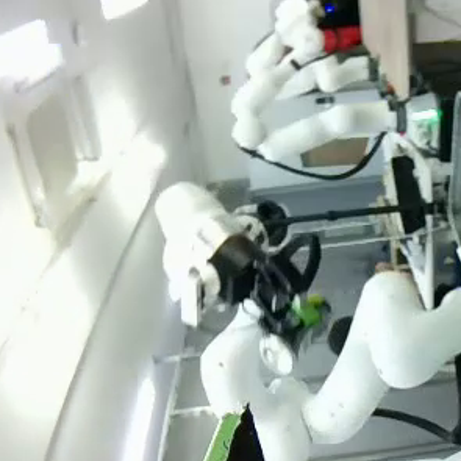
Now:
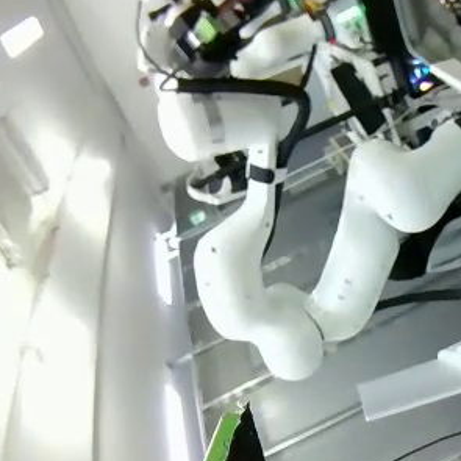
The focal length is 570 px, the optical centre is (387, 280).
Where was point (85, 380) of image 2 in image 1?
[71, 353]
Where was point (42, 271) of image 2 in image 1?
[66, 238]
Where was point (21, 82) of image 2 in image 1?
[107, 45]
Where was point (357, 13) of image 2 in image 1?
[432, 116]
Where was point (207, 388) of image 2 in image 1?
[182, 395]
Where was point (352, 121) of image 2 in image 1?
[395, 216]
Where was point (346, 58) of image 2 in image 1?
[409, 152]
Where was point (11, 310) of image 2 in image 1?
[26, 266]
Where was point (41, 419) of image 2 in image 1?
[19, 377]
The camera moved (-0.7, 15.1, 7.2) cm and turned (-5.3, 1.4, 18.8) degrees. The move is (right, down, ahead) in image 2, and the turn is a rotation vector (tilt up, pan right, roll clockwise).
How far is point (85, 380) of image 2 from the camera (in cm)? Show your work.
In image 1: (71, 353)
Lens distortion: too large to triangulate
Estimated depth ≈ 255.6 cm
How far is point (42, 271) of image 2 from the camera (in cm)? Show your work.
In image 1: (66, 238)
Lens distortion: too large to triangulate
Estimated depth ≈ 262.5 cm
